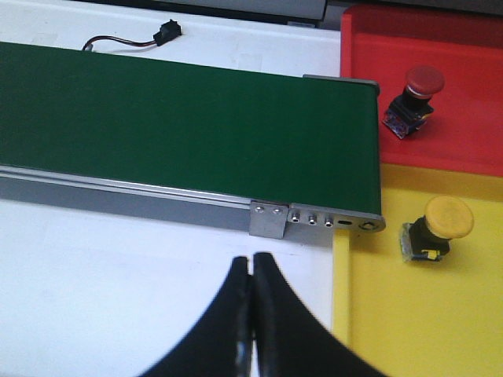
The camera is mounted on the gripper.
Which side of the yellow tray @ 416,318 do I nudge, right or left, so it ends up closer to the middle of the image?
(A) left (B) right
B
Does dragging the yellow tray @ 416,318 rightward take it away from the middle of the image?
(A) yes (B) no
A
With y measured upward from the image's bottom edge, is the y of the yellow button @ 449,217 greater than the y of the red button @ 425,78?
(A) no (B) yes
A
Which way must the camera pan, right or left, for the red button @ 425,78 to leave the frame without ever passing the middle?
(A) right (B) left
B
